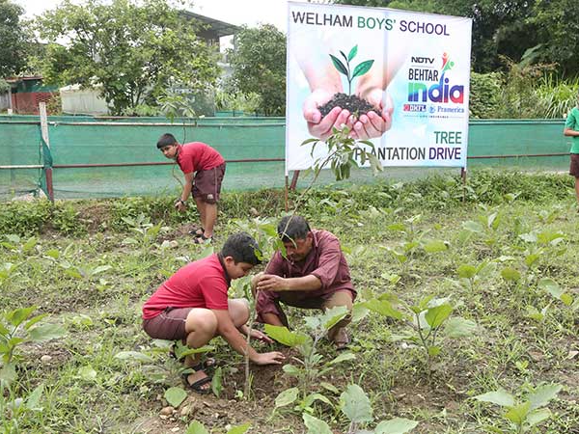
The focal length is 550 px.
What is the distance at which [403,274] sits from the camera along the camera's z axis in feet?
14.5

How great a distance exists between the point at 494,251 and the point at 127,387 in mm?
3558

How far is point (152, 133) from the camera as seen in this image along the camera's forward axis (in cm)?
699

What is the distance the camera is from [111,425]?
244cm

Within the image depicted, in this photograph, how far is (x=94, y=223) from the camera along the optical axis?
6.23 m

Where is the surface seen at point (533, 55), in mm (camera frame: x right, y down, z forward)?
(8951, -5939, 20235)

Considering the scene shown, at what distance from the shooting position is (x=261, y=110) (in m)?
18.2

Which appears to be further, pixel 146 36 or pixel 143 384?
pixel 146 36

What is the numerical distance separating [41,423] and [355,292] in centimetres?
177

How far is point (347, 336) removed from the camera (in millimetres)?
3290

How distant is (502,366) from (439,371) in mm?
370

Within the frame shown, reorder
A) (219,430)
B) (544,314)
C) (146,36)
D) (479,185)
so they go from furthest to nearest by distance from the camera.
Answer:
(146,36), (479,185), (544,314), (219,430)

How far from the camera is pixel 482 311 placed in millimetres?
3612

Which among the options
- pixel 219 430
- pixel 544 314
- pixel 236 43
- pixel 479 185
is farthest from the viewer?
pixel 236 43

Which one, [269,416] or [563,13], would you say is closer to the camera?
[269,416]

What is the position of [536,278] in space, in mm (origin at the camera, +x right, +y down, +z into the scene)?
(1862, 463, 4159)

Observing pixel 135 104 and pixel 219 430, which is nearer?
pixel 219 430

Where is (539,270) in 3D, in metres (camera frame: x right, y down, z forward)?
(2.01, 0.43, 4.41)

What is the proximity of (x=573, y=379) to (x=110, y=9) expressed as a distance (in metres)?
13.3

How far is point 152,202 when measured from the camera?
667cm

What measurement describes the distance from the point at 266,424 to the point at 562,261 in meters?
3.24

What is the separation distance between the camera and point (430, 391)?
2712mm

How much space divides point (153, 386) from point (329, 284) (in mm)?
1040
